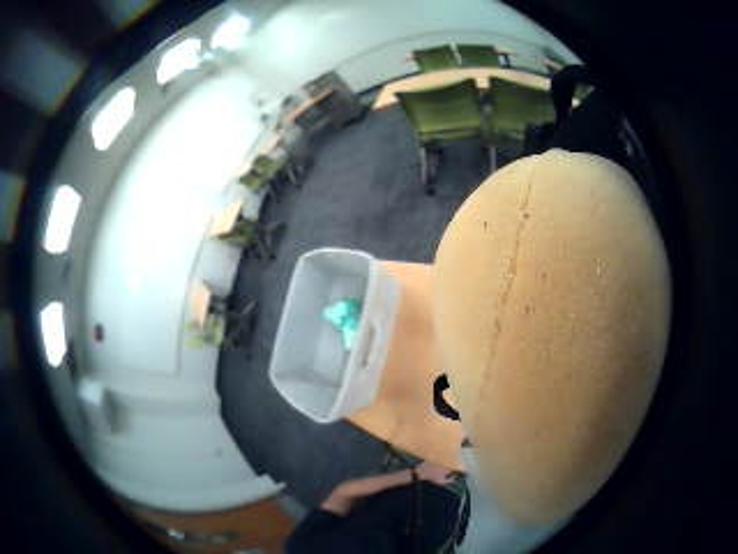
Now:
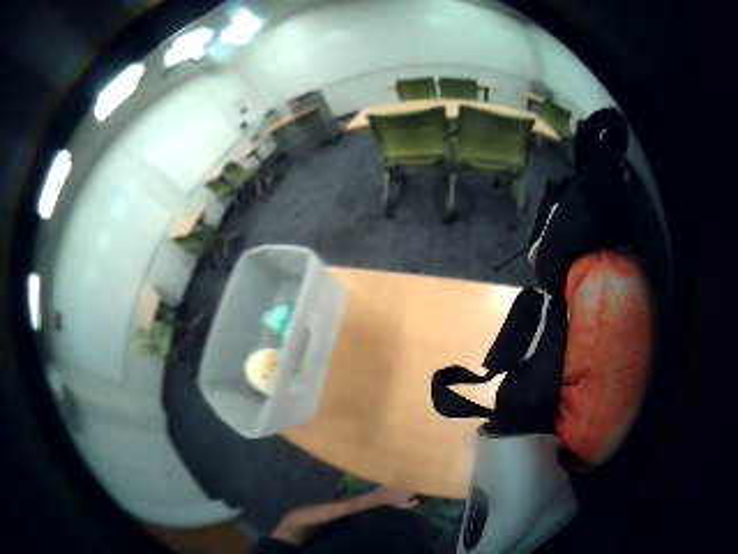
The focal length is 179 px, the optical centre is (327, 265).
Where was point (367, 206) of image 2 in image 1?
[400, 186]
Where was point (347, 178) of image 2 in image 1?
[378, 155]
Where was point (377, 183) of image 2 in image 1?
[412, 160]
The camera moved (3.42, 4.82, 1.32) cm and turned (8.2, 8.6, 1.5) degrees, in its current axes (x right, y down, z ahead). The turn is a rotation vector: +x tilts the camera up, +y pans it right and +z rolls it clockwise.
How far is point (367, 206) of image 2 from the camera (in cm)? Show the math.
Match in image 1: (400, 186)
Lens distortion: too large to triangulate
Estimated depth ≈ 166.1 cm
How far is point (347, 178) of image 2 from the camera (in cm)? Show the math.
Match in image 1: (378, 155)
Lens distortion: too large to triangulate
Estimated depth ≈ 206.1 cm
